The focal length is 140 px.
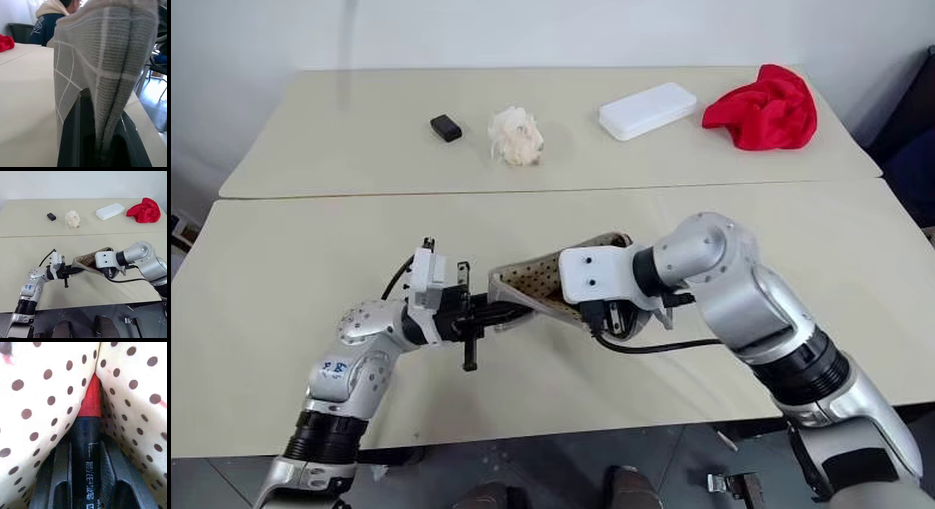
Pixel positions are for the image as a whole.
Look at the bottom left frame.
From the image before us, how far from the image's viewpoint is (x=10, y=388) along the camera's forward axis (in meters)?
0.049

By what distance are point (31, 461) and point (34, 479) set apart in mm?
18

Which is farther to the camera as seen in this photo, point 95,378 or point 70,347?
point 95,378

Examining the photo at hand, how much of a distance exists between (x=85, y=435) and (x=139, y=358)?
0.045 metres

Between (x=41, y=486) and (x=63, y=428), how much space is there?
33 mm

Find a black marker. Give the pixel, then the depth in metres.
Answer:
(85, 457), 0.078 metres

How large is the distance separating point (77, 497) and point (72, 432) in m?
0.038

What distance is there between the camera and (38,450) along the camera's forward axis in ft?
0.220

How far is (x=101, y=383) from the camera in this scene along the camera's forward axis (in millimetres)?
81

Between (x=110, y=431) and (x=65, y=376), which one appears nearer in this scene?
(x=65, y=376)

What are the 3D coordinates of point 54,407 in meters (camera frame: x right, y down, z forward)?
(-0.013, -0.008, 0.063)

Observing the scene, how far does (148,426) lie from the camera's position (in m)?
0.067

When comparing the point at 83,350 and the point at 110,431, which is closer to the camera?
the point at 83,350

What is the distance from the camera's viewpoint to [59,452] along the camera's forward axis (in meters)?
0.070

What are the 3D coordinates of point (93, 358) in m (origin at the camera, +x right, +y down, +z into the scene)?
(0.005, -0.034, 0.070)

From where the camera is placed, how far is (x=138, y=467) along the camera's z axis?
86mm

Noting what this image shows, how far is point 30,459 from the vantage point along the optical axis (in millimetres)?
66

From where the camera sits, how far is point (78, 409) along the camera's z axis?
0.075 metres
